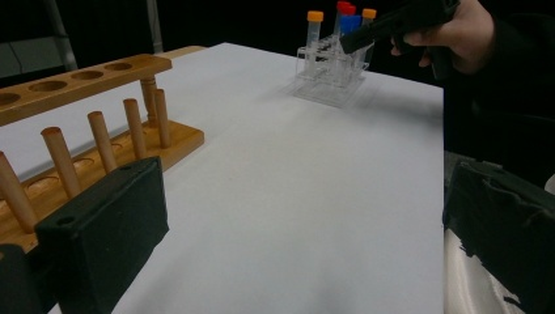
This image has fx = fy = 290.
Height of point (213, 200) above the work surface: 0 mm
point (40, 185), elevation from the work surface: 16 mm
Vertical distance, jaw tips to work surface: 99 mm
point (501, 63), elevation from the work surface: 95 mm
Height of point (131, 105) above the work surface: 70 mm
